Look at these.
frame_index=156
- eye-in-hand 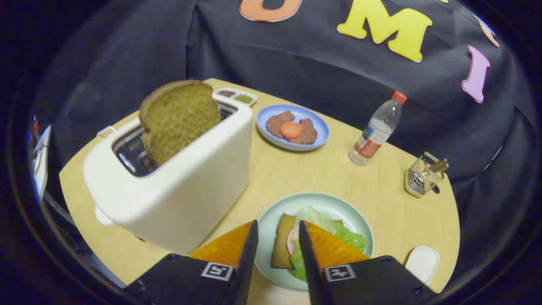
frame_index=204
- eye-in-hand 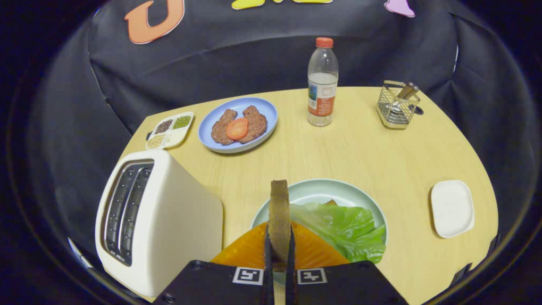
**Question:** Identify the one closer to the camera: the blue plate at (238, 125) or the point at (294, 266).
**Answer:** the point at (294, 266)

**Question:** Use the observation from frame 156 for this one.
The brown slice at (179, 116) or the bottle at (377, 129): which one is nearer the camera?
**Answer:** the brown slice

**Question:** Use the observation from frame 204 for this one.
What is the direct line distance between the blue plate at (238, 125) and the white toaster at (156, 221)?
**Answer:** 12.5 inches

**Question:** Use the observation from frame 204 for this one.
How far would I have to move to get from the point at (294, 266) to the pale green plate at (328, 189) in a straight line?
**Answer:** 8.2 inches

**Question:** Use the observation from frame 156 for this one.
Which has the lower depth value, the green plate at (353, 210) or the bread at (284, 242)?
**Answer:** the bread

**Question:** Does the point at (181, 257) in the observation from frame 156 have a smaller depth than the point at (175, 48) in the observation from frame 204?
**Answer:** yes

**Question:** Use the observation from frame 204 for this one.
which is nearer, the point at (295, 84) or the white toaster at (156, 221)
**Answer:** the white toaster at (156, 221)

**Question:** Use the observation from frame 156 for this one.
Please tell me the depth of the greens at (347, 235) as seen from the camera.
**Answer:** 8.2 inches

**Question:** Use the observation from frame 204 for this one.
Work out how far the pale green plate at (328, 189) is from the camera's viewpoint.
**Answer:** 10.3 inches

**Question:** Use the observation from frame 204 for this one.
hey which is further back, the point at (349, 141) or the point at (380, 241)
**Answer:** the point at (349, 141)

